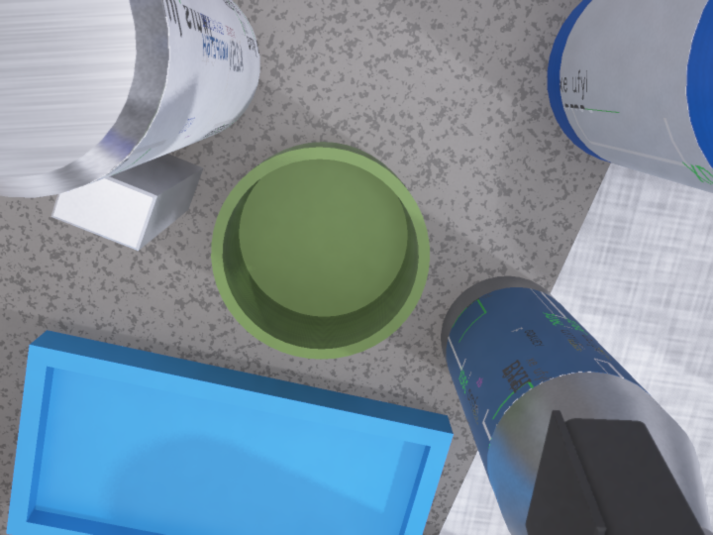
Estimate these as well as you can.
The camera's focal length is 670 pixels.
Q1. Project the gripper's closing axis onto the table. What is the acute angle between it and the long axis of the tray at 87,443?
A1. ~11°.

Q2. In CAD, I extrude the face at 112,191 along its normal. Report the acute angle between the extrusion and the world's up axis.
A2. ~0°.

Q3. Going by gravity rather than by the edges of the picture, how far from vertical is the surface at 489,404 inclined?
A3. ~0°.

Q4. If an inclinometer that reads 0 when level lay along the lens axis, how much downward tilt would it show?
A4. ~75°.

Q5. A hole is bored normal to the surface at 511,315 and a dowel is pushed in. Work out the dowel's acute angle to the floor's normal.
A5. ~90°.

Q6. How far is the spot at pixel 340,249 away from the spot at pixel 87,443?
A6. ~12.8 centimeters.

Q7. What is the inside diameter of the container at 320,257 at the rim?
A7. ~6.4 centimeters.

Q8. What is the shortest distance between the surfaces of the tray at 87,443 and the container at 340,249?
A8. ~2.7 centimeters.

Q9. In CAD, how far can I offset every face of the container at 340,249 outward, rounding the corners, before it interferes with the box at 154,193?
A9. ~1.4 centimeters.

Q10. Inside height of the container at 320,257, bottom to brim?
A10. ~3.0 centimeters.

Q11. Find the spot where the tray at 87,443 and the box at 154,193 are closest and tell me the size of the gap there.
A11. ~6.0 centimeters.

